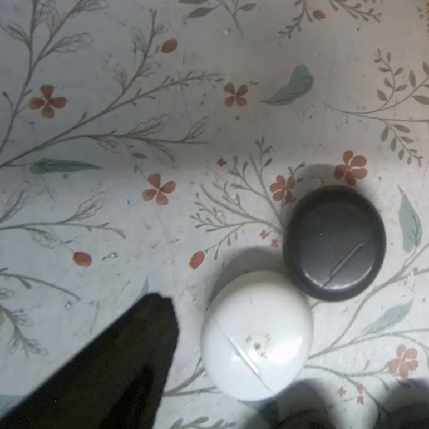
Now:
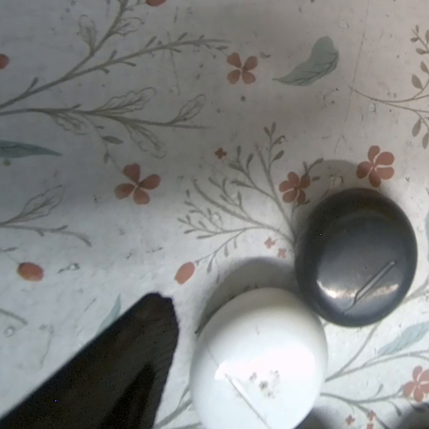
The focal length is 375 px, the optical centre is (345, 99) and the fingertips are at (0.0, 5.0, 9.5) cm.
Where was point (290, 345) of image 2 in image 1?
[278, 314]
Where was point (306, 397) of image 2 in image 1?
[295, 360]
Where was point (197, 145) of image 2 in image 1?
[203, 157]
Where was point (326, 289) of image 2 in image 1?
[307, 268]
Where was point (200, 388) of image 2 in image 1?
[207, 349]
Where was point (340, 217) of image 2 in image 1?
[315, 207]
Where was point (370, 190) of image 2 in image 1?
[346, 187]
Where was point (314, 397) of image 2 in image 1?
[303, 362]
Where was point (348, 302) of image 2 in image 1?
[325, 278]
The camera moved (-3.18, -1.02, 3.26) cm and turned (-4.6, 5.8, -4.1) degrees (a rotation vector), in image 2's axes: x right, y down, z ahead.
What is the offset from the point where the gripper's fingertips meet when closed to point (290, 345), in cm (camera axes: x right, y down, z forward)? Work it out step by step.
Match in image 1: (278, 314)
Lens distortion: small
Corrected for the turn = (278, 314) rotated by (4.6, -5.8, 4.1) degrees = (228, 274)
Disparity in y = 274 − 345 = -71 px
Pixels from centre = 274 − 99 = 175 px
Depth = (focal length × move down − pixels from centre × move ahead) ÷ disparity = (375 × (-1.02) − 175 × 3.26) ÷ (-71) = (-382.5 − 570.5) ÷ (-71) = -953 ÷ (-71) = 13.4 cm
Right of the camera ≈ -2.0 cm
Down from the camera ≈ 8.3 cm
From the fingertips = (right, down, depth) − fingertips = (-2.0, 8.3, 13.4) − (0.0, 5.0, 9.5) = (-2.0, 3.3, 3.9) cm
Between the fingers? no
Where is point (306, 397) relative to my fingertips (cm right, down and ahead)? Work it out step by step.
Match in image 1: (295, 360)
Lens distortion: small
Corrected for the turn = (295, 360) rotated by (4.6, -5.8, 4.1) degrees = (242, 317)
Disparity in y = 317 − 397 = -80 px
Pixels from centre = 317 − 99 = 218 px
Depth = (focal length × move down − pixels from centre × move ahead) ÷ disparity = (375 × (-1.02) − 218 × 3.26) ÷ (-80) = (-382.5 − 710.68) ÷ (-80) = -1093.18 ÷ (-80) = 13.7 cm
Right of the camera ≈ -1.4 cm
Down from the camera ≈ 10.2 cm
From the fingertips = (right, down, depth) − fingertips = (-1.4, 10.2, 13.7) − (0.0, 5.0, 9.5) = (-1.4, 5.2, 4.2) cm
Between the fingers? no
